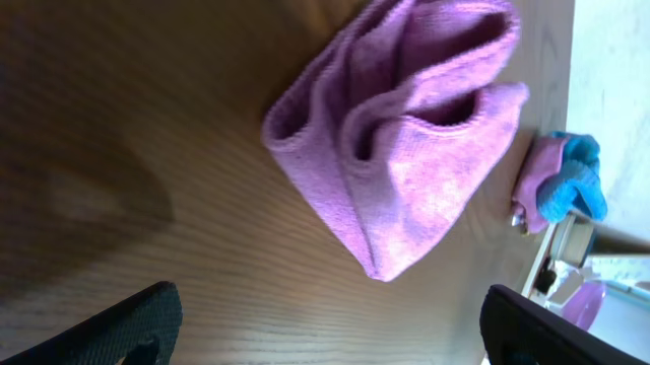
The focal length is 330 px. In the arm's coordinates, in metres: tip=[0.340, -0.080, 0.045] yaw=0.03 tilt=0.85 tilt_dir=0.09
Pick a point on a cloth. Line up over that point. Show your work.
Cloth: at (389, 130)
Spot straight below the gripper: (217, 228)
Gap right in the picture ≈ 0.048 m
Gap up in the picture ≈ 0.039 m
Picture right, in the arm's axes = (cos(yaw), sin(yaw)) = (cos(0.03), sin(0.03)) = (1.000, 0.030)
Picture up, in the arm's axes = (-sin(yaw), cos(yaw)) = (-0.030, 1.000)
Move = gap right × picture right + gap up × picture up = 0.048 × (1.000, 0.030) + 0.039 × (-0.030, 1.000) = (0.047, 0.040) m
New position = tip + move = (0.340, -0.080) + (0.047, 0.040) = (0.387, -0.040) m
Length of the move = √(0.047² + 0.040²) = 0.062 m
Lined up before moving (within 0.02 m)? 0.062 ≥ 0.02, so no
